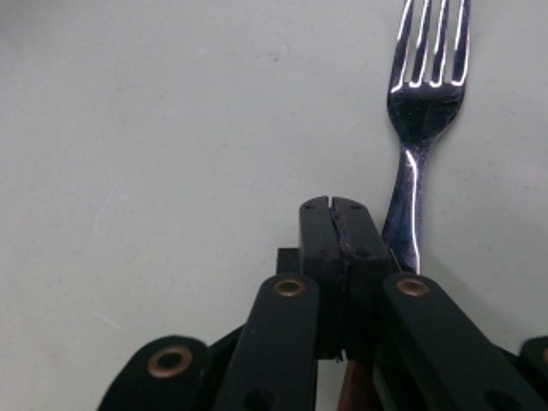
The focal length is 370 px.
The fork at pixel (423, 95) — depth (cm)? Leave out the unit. 11.9
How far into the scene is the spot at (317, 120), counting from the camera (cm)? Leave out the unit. 13.1
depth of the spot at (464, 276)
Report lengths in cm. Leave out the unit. 9.7
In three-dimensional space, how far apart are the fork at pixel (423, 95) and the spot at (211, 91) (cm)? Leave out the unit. 8.3
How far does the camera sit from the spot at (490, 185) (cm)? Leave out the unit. 10.2
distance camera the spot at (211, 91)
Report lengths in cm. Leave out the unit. 15.5
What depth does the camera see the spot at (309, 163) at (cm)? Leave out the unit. 12.6
